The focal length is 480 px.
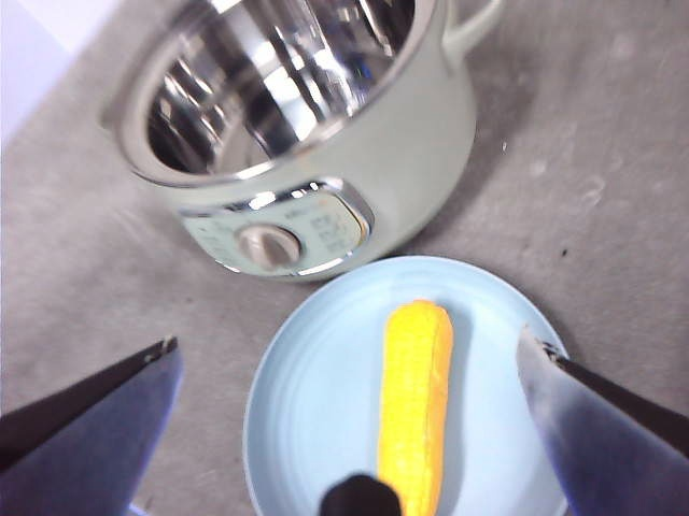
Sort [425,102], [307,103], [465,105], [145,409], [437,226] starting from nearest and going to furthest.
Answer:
1. [145,409]
2. [425,102]
3. [465,105]
4. [437,226]
5. [307,103]

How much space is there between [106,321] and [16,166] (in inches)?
14.68

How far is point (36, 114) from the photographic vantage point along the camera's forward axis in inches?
28.68

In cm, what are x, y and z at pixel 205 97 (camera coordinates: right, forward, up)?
(-12.2, 40.2, 13.2)

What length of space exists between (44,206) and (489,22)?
54.6cm

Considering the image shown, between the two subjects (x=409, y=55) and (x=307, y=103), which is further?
(x=307, y=103)

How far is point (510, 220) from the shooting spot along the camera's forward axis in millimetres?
347

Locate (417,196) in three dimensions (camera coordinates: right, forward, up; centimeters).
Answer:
(4.2, 31.8, 4.0)

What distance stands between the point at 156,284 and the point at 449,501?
1.023 feet

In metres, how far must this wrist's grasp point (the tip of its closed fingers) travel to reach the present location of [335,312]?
0.215

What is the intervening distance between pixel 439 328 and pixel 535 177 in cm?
14.8

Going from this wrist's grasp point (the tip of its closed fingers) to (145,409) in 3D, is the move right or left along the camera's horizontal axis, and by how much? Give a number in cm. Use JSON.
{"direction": "left", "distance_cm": 4.3}

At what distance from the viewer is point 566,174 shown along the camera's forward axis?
0.349 meters

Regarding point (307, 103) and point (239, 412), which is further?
point (307, 103)

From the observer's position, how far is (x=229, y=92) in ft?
1.353

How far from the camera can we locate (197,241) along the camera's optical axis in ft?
1.091

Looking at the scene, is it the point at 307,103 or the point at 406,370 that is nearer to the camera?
the point at 406,370

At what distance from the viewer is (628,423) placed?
3.42 inches

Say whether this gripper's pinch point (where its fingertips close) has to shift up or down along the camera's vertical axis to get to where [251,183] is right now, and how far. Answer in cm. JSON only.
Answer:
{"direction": "up", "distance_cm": 6.7}

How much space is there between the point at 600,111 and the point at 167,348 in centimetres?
36.5

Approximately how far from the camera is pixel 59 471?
76 mm

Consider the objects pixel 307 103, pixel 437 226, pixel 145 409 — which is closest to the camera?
pixel 145 409

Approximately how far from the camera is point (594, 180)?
0.339 metres

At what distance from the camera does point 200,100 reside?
0.401m

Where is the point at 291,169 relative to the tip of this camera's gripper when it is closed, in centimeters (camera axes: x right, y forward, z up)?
(-3.4, 13.3, 7.4)

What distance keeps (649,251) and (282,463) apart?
264mm

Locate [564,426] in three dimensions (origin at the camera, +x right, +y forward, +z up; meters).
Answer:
(0.043, 0.100, -0.035)
